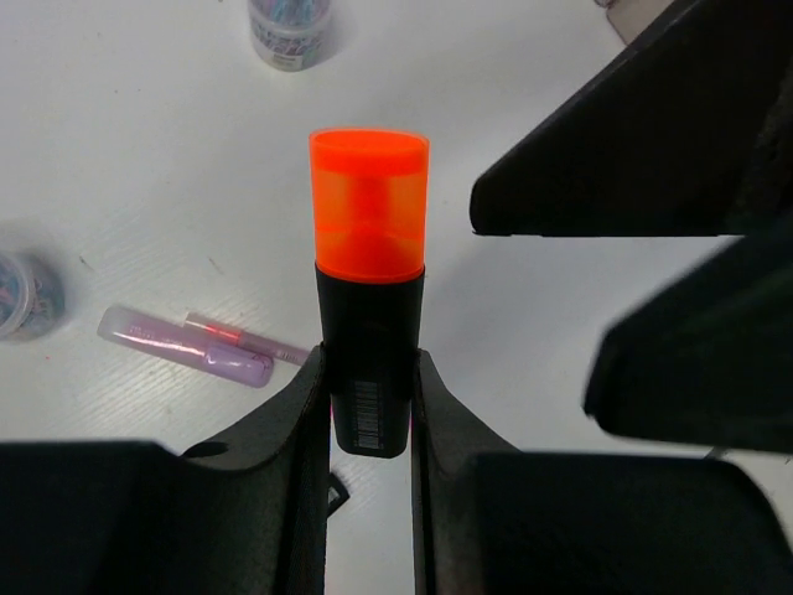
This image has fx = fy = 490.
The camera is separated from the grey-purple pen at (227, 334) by 35 cm.
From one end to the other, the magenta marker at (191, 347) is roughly 12 cm.
